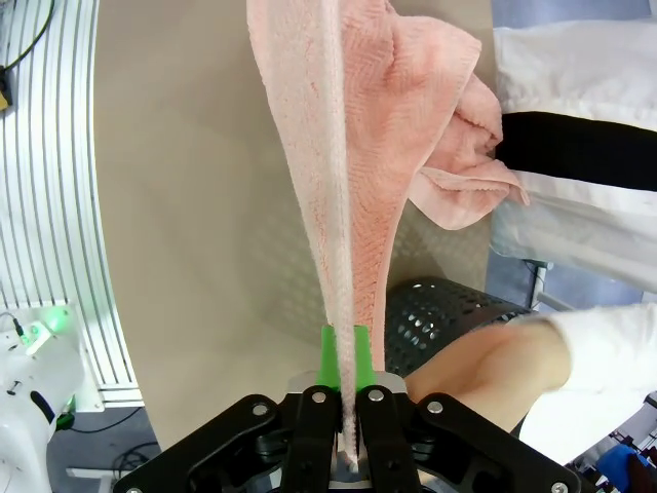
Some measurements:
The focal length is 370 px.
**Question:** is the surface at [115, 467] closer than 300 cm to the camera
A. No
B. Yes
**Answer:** B. Yes

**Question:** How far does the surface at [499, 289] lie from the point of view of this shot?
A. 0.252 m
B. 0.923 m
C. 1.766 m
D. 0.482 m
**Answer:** C. 1.766 m

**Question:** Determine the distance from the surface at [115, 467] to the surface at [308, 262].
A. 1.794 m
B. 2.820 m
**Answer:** A. 1.794 m

